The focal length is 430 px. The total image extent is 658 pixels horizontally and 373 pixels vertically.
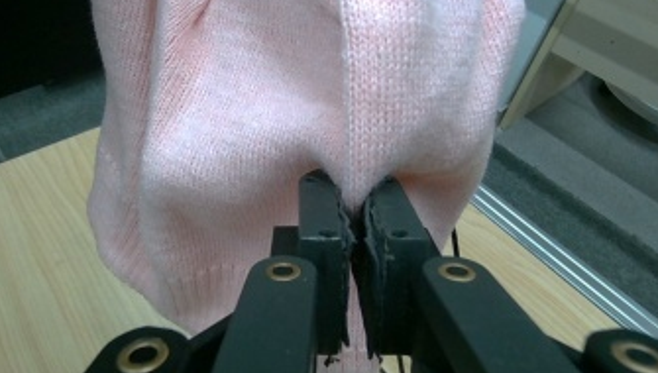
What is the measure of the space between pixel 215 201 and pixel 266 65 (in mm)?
42

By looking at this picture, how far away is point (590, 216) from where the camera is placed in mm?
1281

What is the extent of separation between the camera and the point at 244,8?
11.3 centimetres

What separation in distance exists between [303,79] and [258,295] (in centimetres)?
5.6

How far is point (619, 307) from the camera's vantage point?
3.604 ft

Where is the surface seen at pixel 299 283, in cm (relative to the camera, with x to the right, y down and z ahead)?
(-0.5, 1.5, 6.8)

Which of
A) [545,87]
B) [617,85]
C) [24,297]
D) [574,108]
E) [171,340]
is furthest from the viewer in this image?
[574,108]

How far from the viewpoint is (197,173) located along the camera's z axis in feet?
0.39

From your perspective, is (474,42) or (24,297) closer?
(474,42)

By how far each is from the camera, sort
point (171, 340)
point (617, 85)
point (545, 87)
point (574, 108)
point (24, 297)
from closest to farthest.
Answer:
1. point (171, 340)
2. point (24, 297)
3. point (617, 85)
4. point (545, 87)
5. point (574, 108)

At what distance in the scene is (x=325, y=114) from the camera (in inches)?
3.79

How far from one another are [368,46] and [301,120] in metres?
0.03

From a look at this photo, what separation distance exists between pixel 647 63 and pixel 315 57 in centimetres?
132.3

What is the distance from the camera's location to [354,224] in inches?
3.92

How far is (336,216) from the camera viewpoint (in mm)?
86

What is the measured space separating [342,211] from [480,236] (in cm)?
41.8

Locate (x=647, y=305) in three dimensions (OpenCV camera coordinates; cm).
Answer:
(80.1, 29.9, 111.4)

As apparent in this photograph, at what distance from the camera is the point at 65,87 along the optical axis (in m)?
1.42

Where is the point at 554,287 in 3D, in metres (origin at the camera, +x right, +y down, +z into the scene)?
(0.229, 0.103, 0.446)

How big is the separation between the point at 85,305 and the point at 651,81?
1335 mm

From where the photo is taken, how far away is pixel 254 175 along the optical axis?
113 mm

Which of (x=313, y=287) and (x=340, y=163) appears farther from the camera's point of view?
(x=340, y=163)
